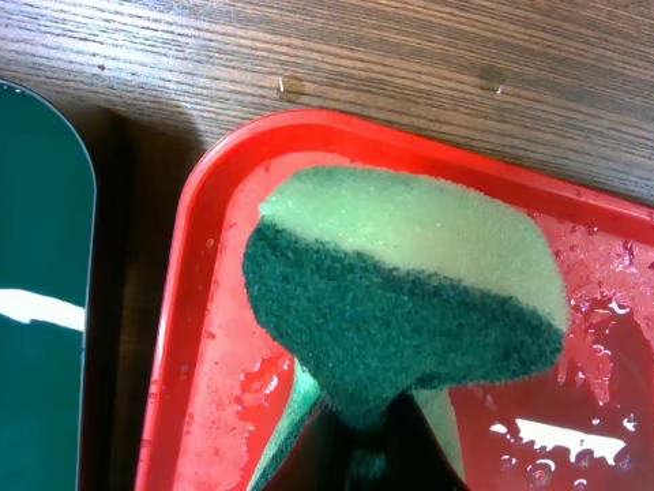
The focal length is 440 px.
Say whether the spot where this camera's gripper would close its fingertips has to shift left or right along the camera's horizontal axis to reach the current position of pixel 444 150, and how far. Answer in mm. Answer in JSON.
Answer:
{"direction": "right", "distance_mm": 32}

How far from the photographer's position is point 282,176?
168 mm

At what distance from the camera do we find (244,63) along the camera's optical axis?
159 mm

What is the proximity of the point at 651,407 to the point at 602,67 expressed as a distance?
0.526ft

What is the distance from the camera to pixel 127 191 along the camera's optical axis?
172 millimetres

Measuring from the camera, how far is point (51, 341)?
0.643ft

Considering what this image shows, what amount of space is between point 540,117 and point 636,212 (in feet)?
0.16

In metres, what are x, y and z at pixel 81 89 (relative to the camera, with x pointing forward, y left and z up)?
(0.164, 0.086, 0.055)

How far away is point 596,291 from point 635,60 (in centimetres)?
9.2

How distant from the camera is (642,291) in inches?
7.00

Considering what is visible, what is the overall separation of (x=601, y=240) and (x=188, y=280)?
165 mm

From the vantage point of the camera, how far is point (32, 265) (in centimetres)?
18.4

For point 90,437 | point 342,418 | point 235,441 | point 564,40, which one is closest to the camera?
point 342,418

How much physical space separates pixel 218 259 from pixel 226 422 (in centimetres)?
8.0

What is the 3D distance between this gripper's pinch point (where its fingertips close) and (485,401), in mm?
129

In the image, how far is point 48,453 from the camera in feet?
0.71

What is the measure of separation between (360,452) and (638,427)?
0.20 meters

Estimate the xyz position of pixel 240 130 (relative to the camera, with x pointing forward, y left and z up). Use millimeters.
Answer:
(147, 28, 37)

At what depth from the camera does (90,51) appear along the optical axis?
0.16 m

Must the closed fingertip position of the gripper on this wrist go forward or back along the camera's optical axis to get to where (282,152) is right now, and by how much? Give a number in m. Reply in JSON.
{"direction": "forward", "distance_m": 0.069}

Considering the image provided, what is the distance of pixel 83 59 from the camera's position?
161 millimetres

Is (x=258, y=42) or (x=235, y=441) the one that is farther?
(x=235, y=441)

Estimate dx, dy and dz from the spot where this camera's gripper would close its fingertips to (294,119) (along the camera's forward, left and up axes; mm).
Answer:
(51, 18, 75)

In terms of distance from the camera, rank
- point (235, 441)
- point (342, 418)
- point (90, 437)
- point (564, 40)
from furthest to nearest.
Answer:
point (235, 441)
point (90, 437)
point (564, 40)
point (342, 418)

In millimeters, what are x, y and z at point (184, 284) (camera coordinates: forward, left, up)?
(171, 53, -15)

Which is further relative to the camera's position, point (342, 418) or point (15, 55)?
point (15, 55)

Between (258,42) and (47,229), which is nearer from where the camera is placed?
(258,42)
